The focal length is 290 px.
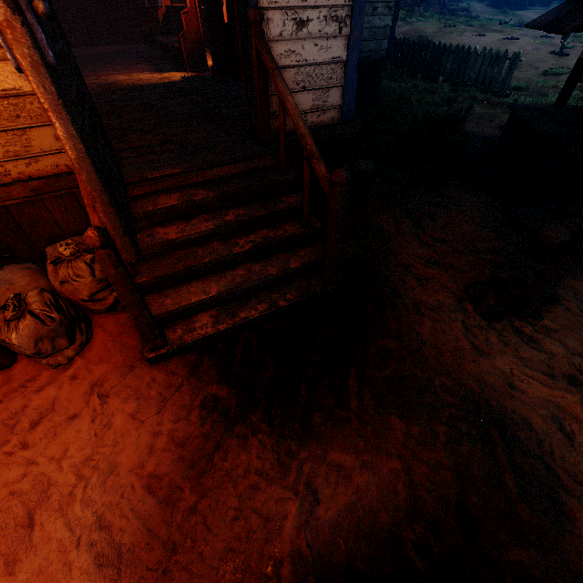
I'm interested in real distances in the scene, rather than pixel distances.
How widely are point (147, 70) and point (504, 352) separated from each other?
9.13 m

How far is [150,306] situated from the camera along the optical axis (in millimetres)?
2385

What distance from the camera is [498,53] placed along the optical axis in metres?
8.02

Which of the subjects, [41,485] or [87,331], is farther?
[87,331]

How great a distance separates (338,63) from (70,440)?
4.16 meters

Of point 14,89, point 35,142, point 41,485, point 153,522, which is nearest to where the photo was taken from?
point 153,522

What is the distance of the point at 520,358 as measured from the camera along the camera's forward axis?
234cm

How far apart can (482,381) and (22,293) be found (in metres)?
3.86

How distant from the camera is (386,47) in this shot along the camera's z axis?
7.20 m

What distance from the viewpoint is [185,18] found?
6.05 metres

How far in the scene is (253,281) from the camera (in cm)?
259

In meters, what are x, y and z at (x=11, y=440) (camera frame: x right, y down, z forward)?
(-1.87, 0.99, 1.94)

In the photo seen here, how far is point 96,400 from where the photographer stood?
6.93ft

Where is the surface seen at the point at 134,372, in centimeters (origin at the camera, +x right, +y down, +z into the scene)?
(-124, 63, 229)

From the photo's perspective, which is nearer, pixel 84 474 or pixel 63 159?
pixel 84 474

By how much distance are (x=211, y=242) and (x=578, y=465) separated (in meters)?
3.07

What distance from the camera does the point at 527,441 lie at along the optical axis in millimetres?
1893

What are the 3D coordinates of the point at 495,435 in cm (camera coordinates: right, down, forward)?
(133, 94, 191)

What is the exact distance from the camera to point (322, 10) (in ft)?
9.12

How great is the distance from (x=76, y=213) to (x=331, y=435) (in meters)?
3.22

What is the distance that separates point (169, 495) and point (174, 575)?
36 centimetres

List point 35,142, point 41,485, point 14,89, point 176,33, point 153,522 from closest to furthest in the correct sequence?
1. point 153,522
2. point 41,485
3. point 14,89
4. point 35,142
5. point 176,33

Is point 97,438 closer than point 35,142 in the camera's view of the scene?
Yes
